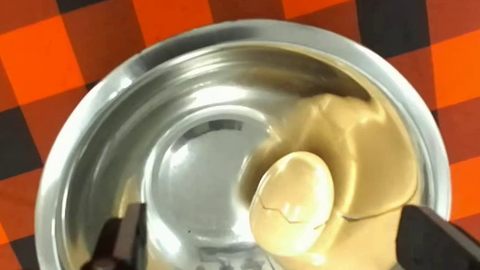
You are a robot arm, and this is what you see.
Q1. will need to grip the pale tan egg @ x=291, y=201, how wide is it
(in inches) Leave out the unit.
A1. 1.9

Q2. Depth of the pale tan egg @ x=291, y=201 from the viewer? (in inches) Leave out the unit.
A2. 10.7

